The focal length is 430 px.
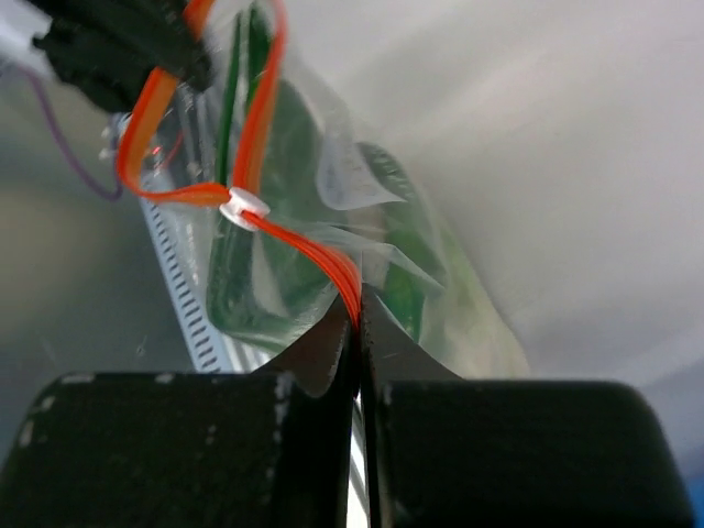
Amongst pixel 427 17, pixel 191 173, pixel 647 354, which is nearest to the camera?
pixel 647 354

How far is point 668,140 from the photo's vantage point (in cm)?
32.5

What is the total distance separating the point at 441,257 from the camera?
36.0 cm

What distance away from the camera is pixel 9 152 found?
583 millimetres

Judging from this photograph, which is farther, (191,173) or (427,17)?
(191,173)

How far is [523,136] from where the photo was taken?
0.361m

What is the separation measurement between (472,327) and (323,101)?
0.853 feet

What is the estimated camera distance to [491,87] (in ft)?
1.236

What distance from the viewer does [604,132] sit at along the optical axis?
13.43 inches

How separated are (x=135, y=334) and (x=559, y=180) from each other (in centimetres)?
44.1

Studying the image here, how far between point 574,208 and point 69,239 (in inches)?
21.64

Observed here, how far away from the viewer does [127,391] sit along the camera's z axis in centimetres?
3.9

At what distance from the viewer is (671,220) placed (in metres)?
0.317

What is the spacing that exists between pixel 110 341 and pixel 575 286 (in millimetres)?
466

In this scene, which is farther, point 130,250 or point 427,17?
point 130,250

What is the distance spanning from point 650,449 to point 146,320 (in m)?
0.492

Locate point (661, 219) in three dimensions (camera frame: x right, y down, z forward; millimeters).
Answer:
(228, -36, 319)

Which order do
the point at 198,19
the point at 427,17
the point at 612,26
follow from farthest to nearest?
the point at 427,17 > the point at 612,26 > the point at 198,19

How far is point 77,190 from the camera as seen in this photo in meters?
0.525

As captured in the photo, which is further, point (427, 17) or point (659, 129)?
point (427, 17)

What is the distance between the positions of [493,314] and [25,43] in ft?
1.424

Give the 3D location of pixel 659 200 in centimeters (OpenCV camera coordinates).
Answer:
(22.8, -5.0, 32.1)

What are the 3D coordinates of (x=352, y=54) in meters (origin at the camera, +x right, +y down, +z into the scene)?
(-0.005, -0.212, 0.427)
